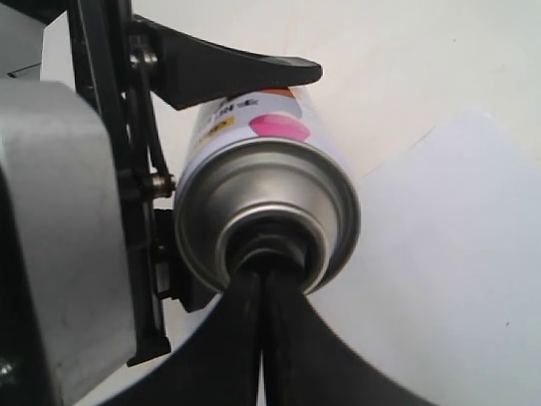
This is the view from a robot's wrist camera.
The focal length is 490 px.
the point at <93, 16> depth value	0.148 m
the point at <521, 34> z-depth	0.301 m
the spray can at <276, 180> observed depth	0.134 m
